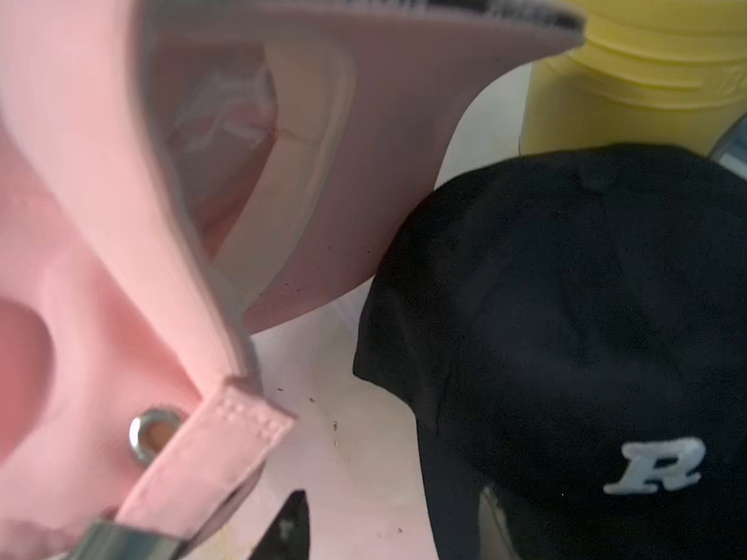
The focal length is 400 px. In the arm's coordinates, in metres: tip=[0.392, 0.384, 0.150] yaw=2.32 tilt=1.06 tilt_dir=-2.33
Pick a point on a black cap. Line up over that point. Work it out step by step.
Black cap: at (590, 296)
Going straight down, the gripper lands at: (412, 540)
Offset right in the picture ~ 0.075 m
Offset up in the picture ~ 0.071 m
Picture right, in the arm's axes = (cos(yaw), sin(yaw)) = (cos(2.32), sin(2.32)) = (-0.681, 0.732)
Picture up, in the arm's axes = (-sin(yaw), cos(yaw)) = (-0.732, -0.681)
Move = offset right * picture right + offset up * picture up = 0.075 * (-0.681, 0.732) + 0.071 * (-0.732, -0.681) = (-0.103, 0.007) m
New position = tip + move = (0.392, 0.384) + (-0.103, 0.007) = (0.289, 0.391) m
Distance to move = sqrt((-0.103)**2 + 0.007**2) = 0.103 m
Lined up to begin with (within 0.02 m)? 0.103 >= 0.02, so no
